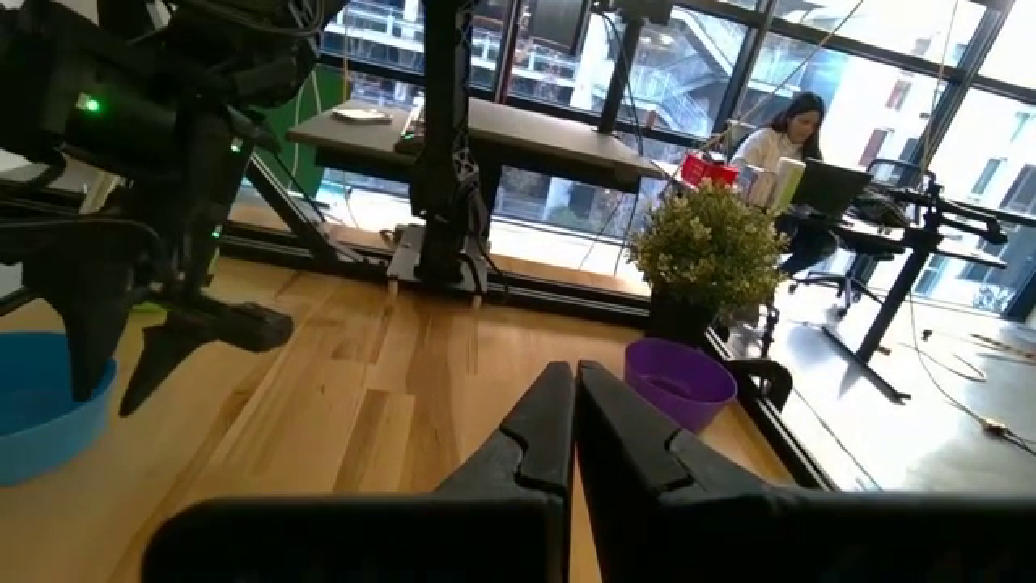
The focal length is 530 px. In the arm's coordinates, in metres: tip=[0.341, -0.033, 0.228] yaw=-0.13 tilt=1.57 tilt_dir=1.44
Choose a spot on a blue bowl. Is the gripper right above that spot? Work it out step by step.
Blue bowl: at (52, 426)
Spot straight below the gripper: below the picture
Error right in the picture: about -0.260 m
Error up in the picture: about 0.162 m
Picture right, in the arm's axes = (cos(yaw), sin(yaw)) = (cos(-0.13), sin(-0.13)) = (0.992, -0.130)
Picture up, in the arm's axes = (-sin(yaw), cos(yaw)) = (0.130, 0.992)
Move = error right * picture right + error up * picture up = -0.260 * (0.992, -0.130) + 0.162 * (0.130, 0.992) = (-0.237, 0.195) m
Goal = tip + move = (0.341, -0.033) + (-0.237, 0.195) = (0.104, 0.162) m
Length of the move = sqrt((-0.237)^2 + 0.195^2) = 0.307 m
Lined up (within 0.02 m)? 0.307 >= 0.02, so no
